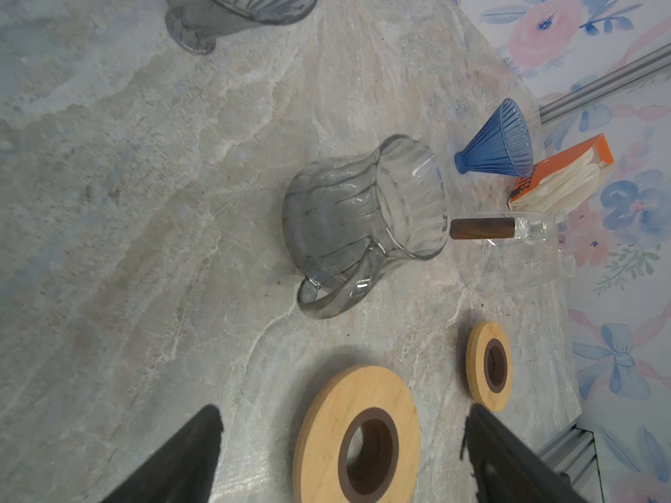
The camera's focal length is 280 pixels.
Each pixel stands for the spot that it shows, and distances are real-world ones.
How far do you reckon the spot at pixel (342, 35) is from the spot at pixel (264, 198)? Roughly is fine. 21 centimeters.
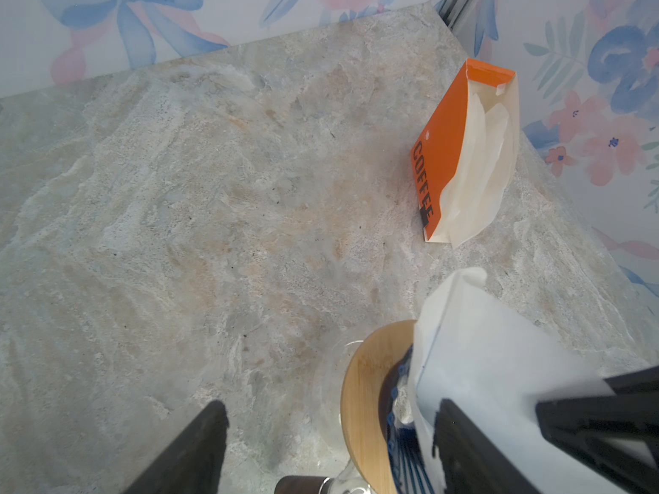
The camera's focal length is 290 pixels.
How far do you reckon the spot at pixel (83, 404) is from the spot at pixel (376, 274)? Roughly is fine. 28 centimeters.
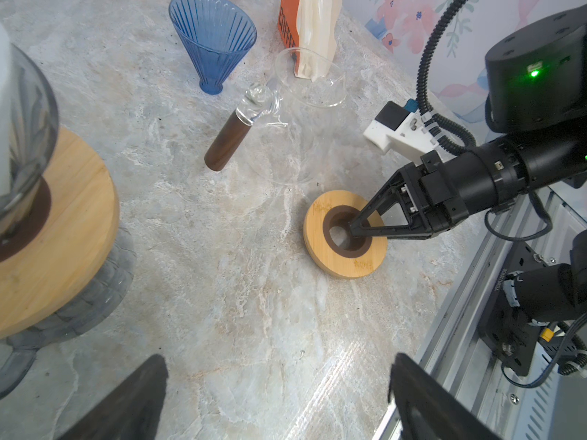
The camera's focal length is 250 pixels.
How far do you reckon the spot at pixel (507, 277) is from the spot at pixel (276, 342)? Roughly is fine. 35 centimeters.
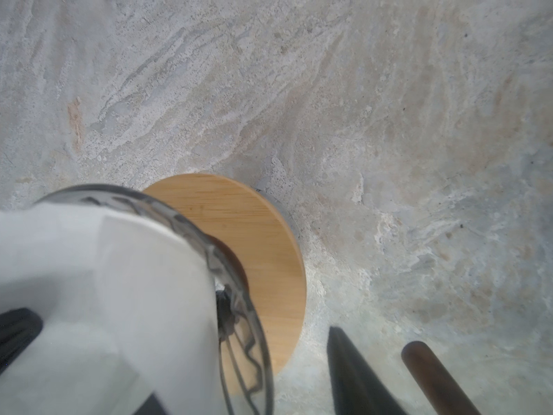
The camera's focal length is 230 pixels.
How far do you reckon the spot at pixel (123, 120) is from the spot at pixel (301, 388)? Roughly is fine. 32 centimeters.
